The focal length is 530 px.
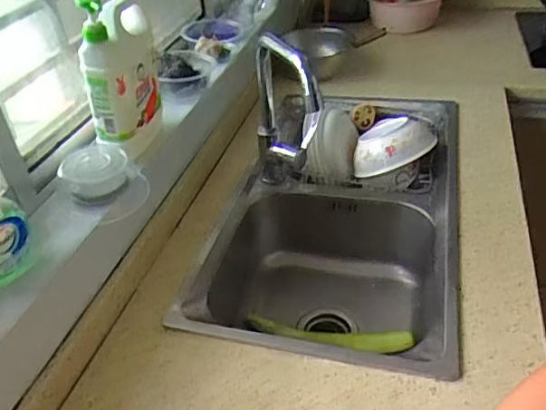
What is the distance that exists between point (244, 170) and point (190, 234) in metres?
0.214

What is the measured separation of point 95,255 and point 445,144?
702 millimetres

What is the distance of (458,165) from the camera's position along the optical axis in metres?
1.017

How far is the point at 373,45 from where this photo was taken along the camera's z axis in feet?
4.248

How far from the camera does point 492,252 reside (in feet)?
2.677

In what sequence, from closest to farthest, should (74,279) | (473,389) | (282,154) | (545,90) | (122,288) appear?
1. (473,389)
2. (122,288)
3. (74,279)
4. (282,154)
5. (545,90)

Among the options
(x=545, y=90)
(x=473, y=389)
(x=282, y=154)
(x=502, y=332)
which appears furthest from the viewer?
(x=545, y=90)

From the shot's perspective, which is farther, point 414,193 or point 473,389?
point 414,193

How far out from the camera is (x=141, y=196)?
2.607 ft

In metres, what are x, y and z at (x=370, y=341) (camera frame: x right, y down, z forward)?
(0.167, 0.233, 0.910)

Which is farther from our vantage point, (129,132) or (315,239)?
(315,239)

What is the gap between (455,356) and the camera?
0.664 m

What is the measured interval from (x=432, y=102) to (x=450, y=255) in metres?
0.478

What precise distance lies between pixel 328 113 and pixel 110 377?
0.765m

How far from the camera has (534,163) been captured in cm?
131.1

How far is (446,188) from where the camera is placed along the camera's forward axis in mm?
998

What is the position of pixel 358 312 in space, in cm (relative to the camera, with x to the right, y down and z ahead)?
(17.3, 21.8, 108.1)

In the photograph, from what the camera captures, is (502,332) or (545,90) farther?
(545,90)

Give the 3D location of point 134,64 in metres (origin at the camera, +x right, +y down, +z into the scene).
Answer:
(-0.210, -0.212, 0.789)

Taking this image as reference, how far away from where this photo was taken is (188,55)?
1046 millimetres

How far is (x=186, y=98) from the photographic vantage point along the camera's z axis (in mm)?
1016

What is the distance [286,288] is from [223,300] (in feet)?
0.439

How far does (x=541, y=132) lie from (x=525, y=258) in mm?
591
